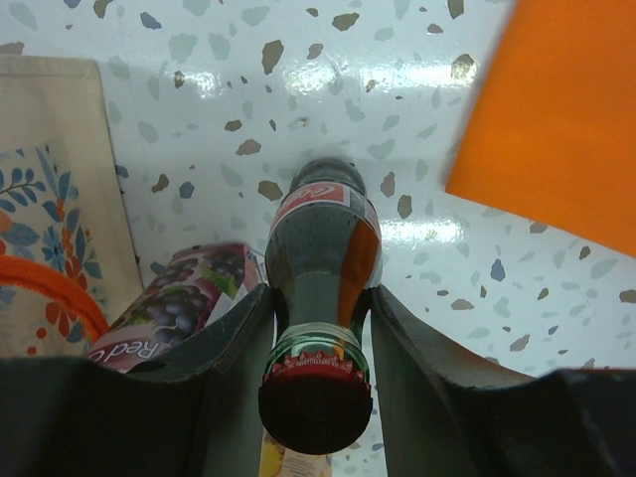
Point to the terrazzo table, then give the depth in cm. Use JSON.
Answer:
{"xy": [417, 60], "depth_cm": 28.7}

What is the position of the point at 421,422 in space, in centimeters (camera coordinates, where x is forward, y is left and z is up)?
(6.7, -1.7, -3.1)

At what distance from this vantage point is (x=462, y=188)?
297 millimetres

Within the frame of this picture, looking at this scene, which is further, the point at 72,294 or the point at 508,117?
the point at 508,117

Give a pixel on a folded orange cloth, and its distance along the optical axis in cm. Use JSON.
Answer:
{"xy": [556, 119], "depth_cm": 27.3}

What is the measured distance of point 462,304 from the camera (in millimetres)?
358

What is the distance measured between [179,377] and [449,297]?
326 millimetres

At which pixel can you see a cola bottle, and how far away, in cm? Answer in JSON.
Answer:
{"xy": [320, 248], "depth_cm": 15.4}

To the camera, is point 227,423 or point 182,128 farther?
point 182,128

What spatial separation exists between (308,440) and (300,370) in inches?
0.80

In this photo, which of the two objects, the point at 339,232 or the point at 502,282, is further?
the point at 502,282

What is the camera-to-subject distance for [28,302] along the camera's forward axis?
23.3 centimetres

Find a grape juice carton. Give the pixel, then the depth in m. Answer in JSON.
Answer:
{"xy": [174, 308], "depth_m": 0.243}

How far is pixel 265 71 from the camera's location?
294 millimetres

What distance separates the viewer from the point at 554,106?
0.270 metres

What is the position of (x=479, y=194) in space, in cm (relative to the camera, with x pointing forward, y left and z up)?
(29.3, -11.5, 3.8)

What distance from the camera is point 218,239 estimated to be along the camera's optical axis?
0.346 meters

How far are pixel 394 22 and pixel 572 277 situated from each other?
0.263m

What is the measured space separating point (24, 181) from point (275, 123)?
17.3 centimetres

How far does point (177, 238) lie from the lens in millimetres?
346

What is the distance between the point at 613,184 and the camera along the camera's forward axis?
0.930ft
